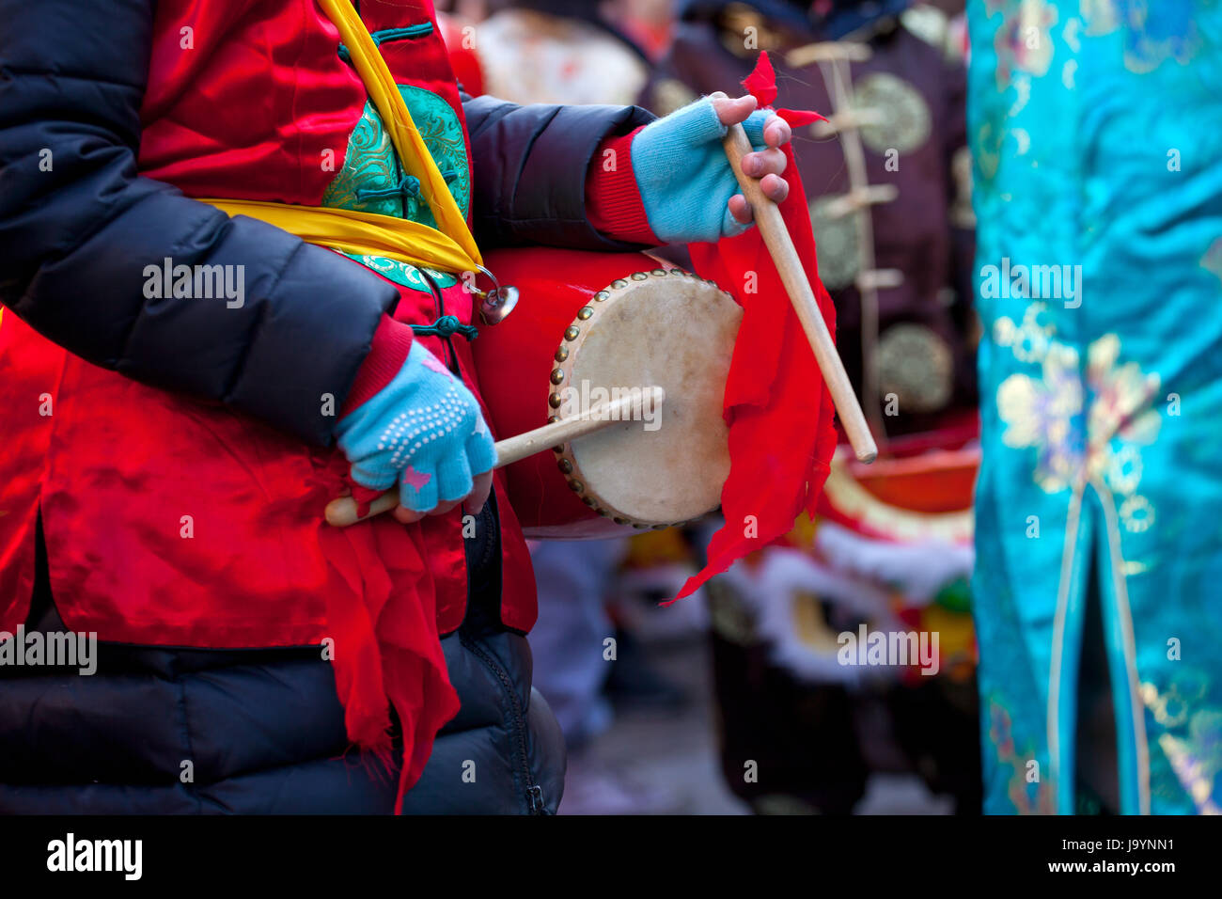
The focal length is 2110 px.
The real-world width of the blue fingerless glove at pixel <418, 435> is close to 0.09 m.
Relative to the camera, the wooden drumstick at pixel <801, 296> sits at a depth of 1.41 m.
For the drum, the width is 0.19 m.
